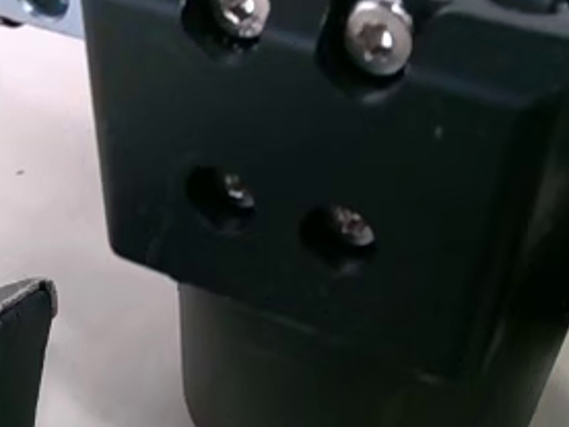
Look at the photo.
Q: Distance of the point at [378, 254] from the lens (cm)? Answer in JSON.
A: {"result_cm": 6.4}
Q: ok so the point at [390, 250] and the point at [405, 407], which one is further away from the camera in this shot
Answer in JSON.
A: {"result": "point at [405, 407]"}
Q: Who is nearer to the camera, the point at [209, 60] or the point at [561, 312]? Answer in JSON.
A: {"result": "point at [209, 60]"}
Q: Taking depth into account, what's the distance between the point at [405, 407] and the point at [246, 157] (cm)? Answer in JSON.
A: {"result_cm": 3.6}
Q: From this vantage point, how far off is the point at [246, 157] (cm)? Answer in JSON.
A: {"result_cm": 6.4}
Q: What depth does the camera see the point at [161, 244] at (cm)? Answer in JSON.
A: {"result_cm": 7.1}
